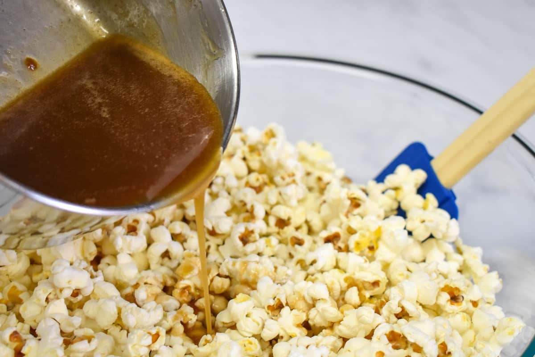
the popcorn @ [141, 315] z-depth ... 47.4 cm
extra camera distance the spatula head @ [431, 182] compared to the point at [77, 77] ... 10.6 cm
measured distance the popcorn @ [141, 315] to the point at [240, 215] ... 11.8 cm
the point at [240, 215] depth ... 56.5 cm
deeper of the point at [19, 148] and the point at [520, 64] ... The point at [520, 64]
